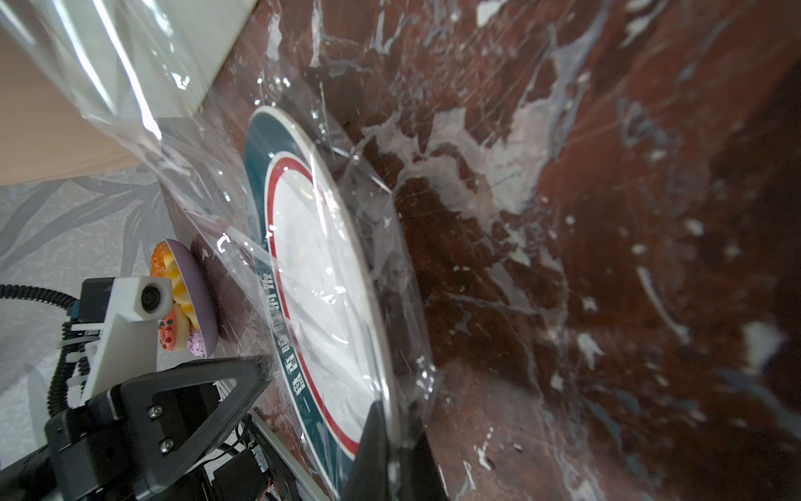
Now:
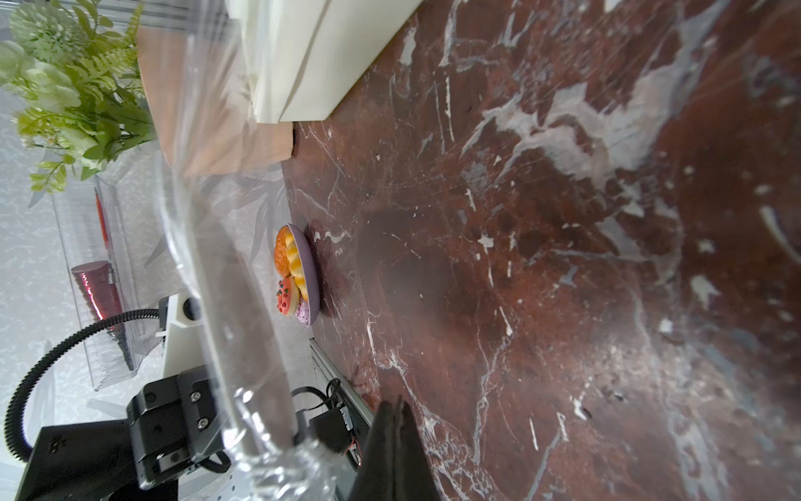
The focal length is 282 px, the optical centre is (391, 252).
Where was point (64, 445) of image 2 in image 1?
moved
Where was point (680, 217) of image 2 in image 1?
[564, 270]
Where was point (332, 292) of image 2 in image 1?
[229, 318]
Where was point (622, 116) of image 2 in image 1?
[503, 152]
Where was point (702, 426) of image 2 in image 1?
[593, 482]
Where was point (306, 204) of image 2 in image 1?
[188, 215]
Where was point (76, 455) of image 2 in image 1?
moved
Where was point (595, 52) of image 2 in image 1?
[471, 73]
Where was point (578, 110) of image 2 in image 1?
[459, 139]
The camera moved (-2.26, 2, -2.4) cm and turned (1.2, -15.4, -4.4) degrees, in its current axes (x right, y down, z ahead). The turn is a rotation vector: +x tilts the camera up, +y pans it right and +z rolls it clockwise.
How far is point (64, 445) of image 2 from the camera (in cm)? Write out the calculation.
In image 1: it moved, so can't triangulate
Estimated depth ~ 23.1 cm
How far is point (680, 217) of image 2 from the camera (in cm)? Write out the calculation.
In image 1: (564, 270)
Lens distortion: small
Corrected for the turn = (564, 270) rotated by (-1.2, 15.4, 4.4) degrees = (690, 301)
Shift in y = 301 - 217 = 84 px
Pixels from centre = 301 - 252 = 49 px
Depth = (focal length * move down - pixels from centre * move ahead) / shift = (282 * 2 - 49 * (-2.4)) / 84 = (564 - (-117.6)) / 84 = 681.6 / 84 = 8.1 cm
